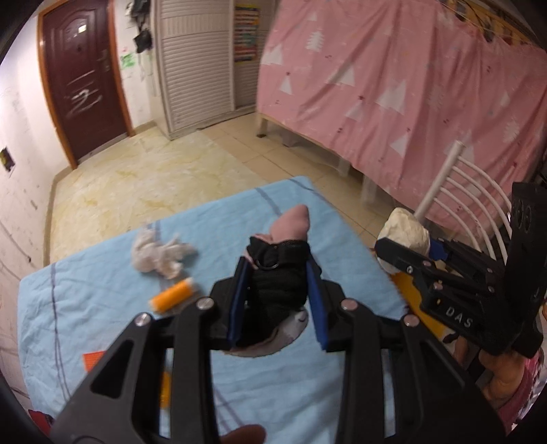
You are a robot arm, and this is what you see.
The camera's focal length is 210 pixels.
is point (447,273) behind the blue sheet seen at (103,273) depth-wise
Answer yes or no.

no

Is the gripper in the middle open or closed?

It is partly closed around a dark bundled item.

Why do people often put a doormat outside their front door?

So that people can wipe dirt off their shoes before coming in.

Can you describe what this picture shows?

A black gripper holds a dark, bundled item over a table with a light blue cover, with another black gripper at the right and a door in the background.

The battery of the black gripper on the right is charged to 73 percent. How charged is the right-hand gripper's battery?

73 percent

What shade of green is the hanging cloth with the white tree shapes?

It's pink, not green.

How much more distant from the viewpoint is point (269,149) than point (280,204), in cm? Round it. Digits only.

146

